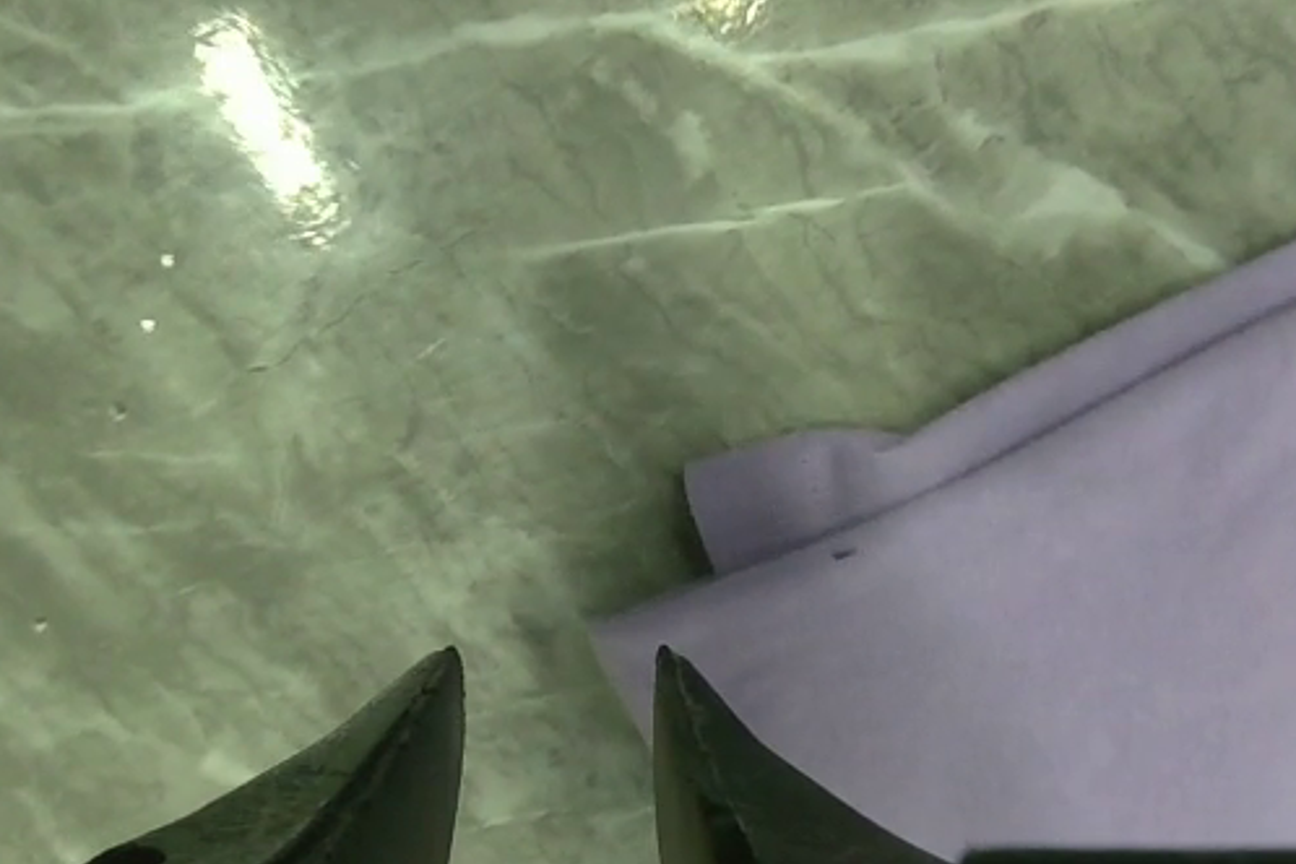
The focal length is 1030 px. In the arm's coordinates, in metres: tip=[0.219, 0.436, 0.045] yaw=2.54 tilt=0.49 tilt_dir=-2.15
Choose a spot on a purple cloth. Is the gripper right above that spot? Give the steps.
Purple cloth: at (1081, 615)
Where the gripper would land: (563, 595)
Error right in the image ≈ 0.084 m
Error up in the image ≈ 0.002 m
Image right, in the arm's axes = (cos(yaw), sin(yaw)) = (cos(2.54), sin(2.54)) = (-0.824, 0.566)
Image up, in the arm's axes = (-sin(yaw), cos(yaw)) = (-0.566, -0.824)
Move = error right × image right + error up × image up = 0.084 × (-0.824, 0.566) + 0.002 × (-0.566, -0.824) = (-0.070, 0.046) m
Target = tip + move = (0.219, 0.436) + (-0.070, 0.046) = (0.149, 0.482) m
Distance to move = √((-0.070)² + 0.046²) = 0.084 m
Lined up (within 0.02 m)? 0.084 ≥ 0.02, so no
